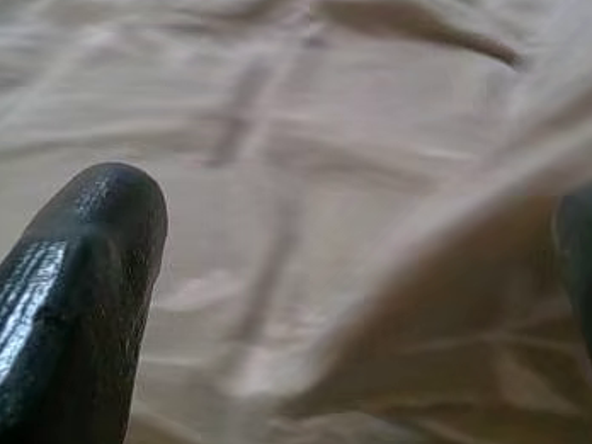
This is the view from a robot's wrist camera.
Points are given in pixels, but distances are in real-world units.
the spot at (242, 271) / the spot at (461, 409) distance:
11 centimetres.
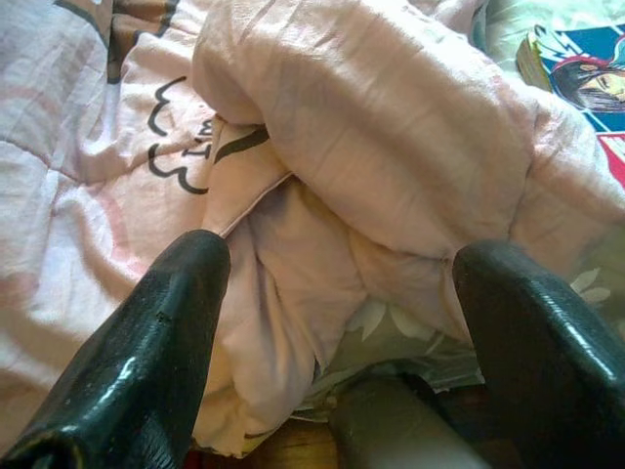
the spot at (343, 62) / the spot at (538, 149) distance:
9 centimetres.
